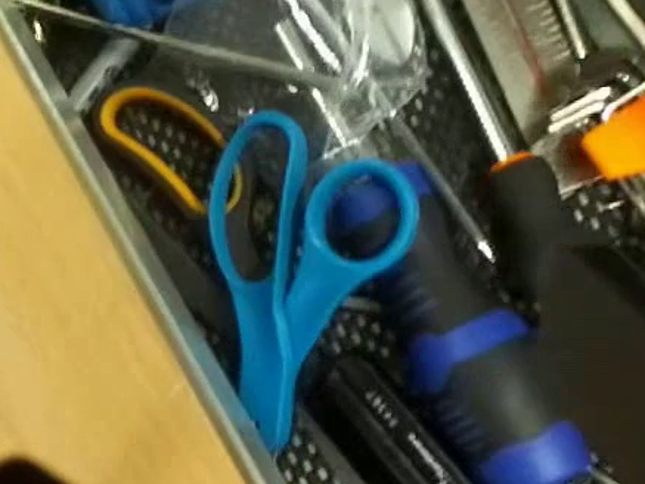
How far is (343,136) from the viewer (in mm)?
397

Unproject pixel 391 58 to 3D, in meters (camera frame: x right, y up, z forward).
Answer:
(0.023, 0.066, 0.402)

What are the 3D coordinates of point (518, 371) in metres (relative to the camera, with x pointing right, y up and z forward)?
(0.059, -0.040, 0.356)

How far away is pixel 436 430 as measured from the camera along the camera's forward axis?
367 mm

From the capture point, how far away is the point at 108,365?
11.09 inches

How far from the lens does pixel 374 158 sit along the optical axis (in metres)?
0.394

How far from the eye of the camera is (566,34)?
39.6 cm

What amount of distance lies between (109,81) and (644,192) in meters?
0.215

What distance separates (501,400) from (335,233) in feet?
0.254

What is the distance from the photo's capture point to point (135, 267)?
28.9cm

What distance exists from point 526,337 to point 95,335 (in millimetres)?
145

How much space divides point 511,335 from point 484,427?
0.099ft

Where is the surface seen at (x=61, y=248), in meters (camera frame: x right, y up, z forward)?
(-0.071, -0.002, 0.290)

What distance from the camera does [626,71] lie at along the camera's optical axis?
387mm

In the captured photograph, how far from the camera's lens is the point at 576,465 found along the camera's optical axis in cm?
35.1

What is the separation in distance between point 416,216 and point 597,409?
0.209m

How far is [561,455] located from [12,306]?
17.3 cm

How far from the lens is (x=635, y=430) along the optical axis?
147mm
